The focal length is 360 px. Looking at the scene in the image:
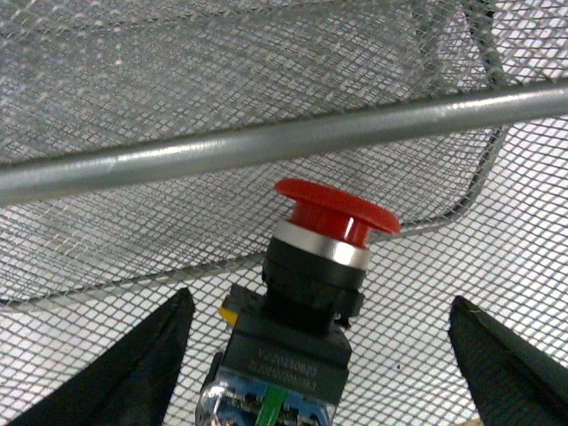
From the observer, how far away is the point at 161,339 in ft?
0.265

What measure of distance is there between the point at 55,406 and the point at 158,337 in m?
0.023

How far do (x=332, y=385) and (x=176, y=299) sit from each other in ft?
0.152

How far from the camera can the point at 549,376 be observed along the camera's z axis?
7.0cm

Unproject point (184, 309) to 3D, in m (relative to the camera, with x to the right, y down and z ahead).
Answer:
(-0.027, 0.025, 0.096)

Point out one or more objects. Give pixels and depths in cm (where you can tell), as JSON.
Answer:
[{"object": "button", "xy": [306, 294], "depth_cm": 9.1}, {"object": "silver rack", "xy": [267, 146]}]

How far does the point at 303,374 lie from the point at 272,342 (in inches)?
0.44

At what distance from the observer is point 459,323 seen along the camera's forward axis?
0.314 feet

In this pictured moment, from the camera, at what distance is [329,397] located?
0.090 meters

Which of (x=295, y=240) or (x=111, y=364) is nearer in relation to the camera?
(x=111, y=364)

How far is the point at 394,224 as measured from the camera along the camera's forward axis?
3.88 inches

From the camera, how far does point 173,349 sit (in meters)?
0.089

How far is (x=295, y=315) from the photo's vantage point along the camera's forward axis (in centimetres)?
9.4

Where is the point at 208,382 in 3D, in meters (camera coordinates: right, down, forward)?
(-0.020, 0.043, 0.092)

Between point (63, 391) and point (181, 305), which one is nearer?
point (63, 391)

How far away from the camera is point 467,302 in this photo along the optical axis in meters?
0.095

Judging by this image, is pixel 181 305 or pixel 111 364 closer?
pixel 111 364

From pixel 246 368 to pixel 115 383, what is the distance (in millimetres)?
32
